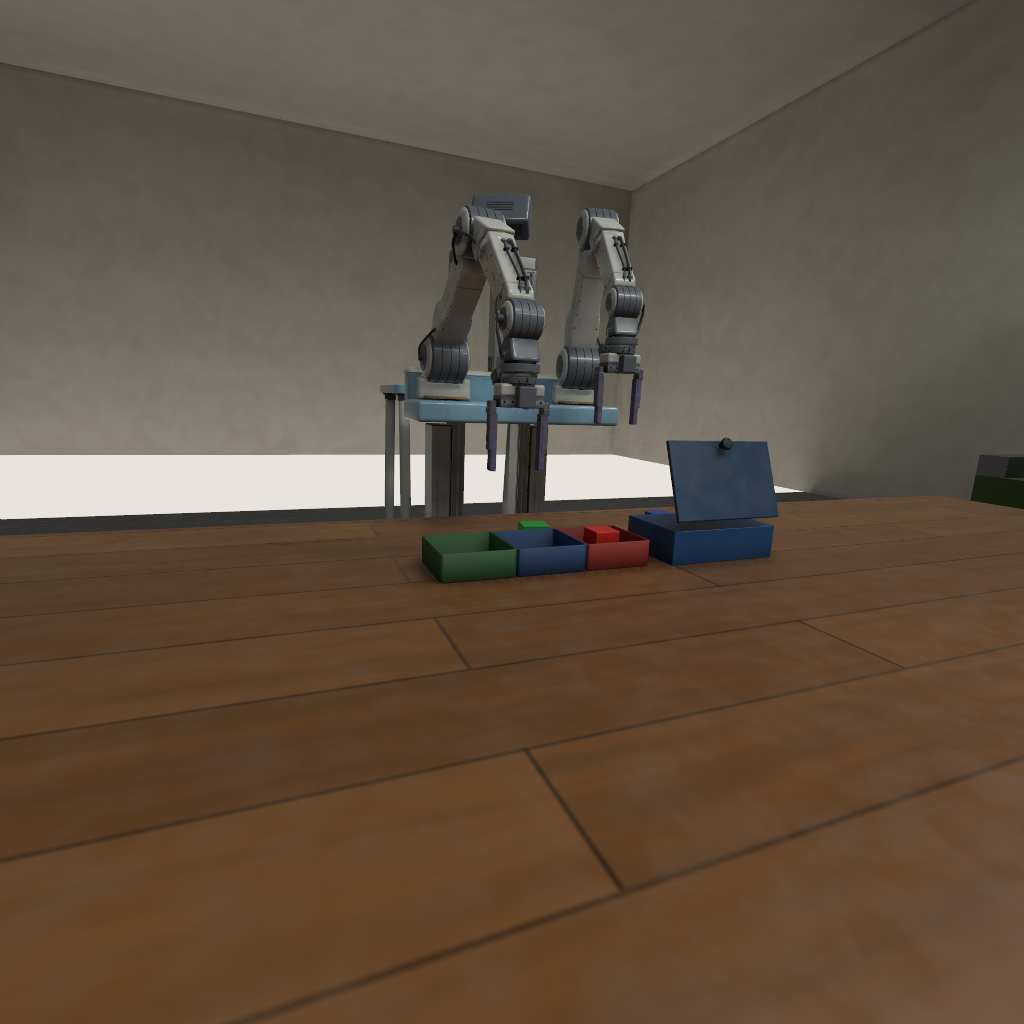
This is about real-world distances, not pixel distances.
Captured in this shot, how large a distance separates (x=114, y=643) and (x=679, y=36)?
856.0 cm

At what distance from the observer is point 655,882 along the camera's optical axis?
324mm

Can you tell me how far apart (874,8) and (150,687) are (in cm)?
879.7

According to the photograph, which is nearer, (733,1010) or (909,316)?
(733,1010)

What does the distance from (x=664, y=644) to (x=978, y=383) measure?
7.21m

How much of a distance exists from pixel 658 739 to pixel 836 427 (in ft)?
26.96

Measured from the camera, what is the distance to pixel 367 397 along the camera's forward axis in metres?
10.30

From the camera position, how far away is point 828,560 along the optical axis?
1.04 m

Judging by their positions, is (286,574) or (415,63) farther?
(415,63)

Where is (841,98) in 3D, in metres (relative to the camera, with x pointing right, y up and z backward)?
(4.174, 5.238, -7.207)

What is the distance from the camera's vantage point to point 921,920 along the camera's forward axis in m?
0.31

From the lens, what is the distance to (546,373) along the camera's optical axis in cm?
1151.4

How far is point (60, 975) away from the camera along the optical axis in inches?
10.28

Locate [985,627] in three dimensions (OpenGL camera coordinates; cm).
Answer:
(61.4, -15.0, -73.7)

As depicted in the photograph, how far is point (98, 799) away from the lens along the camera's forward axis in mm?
372

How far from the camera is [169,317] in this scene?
352.19 inches

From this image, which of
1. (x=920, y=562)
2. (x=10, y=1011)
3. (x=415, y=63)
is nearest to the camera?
(x=10, y=1011)

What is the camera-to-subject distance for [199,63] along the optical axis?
751.8cm

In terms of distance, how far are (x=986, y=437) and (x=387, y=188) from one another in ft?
30.66

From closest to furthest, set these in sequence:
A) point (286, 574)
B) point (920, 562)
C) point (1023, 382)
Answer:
1. point (286, 574)
2. point (920, 562)
3. point (1023, 382)

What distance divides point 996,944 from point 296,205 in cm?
1107.4

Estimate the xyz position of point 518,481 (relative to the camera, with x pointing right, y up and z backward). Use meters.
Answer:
(0.019, 0.091, -1.690)
